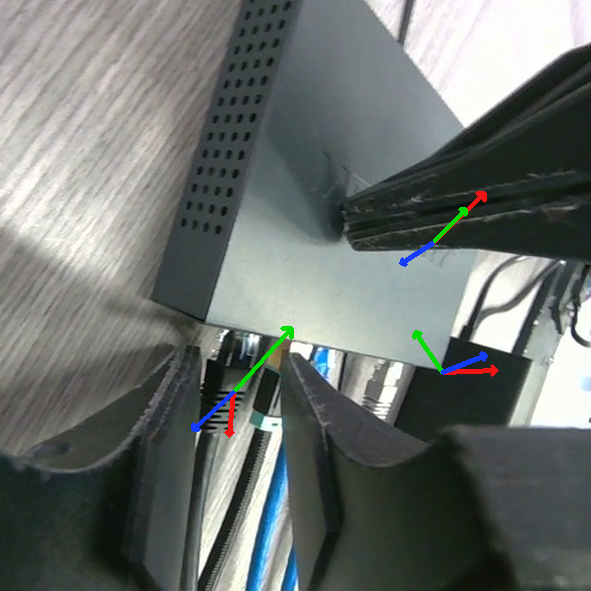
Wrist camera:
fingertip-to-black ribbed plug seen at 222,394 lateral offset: Left by 0.4 centimetres
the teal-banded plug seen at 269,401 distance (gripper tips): 2.5 centimetres
